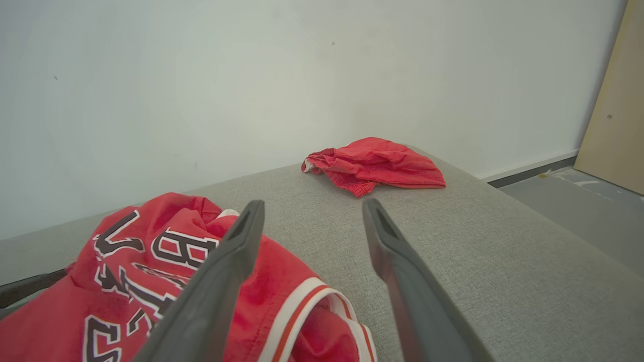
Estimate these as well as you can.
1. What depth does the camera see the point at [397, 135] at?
Around 70.1cm.
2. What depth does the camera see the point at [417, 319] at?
Around 6.4cm.
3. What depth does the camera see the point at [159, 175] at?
Around 59.7cm.
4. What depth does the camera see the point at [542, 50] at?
Around 69.0cm.
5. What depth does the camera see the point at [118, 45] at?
Around 47.3cm.
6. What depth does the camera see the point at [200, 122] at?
Around 56.9cm.
